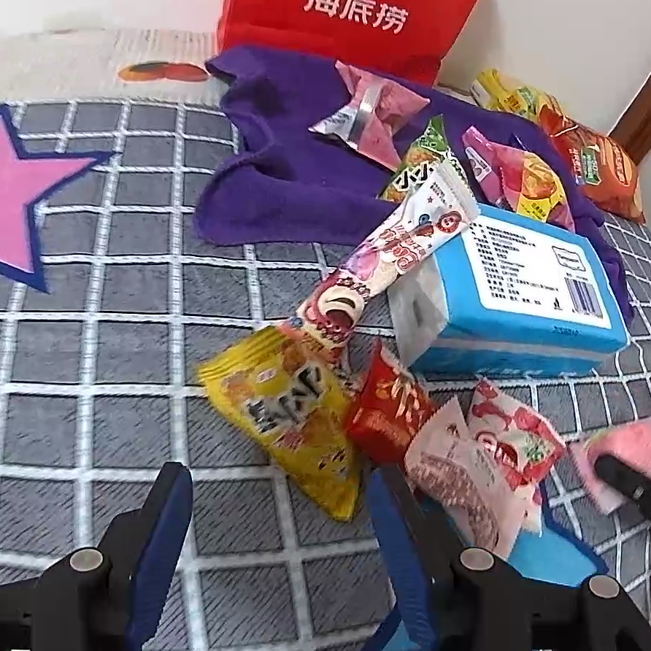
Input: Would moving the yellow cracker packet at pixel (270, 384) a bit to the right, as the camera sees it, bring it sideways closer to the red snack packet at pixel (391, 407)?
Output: yes
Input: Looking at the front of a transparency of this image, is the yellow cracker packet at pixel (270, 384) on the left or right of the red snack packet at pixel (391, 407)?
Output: left
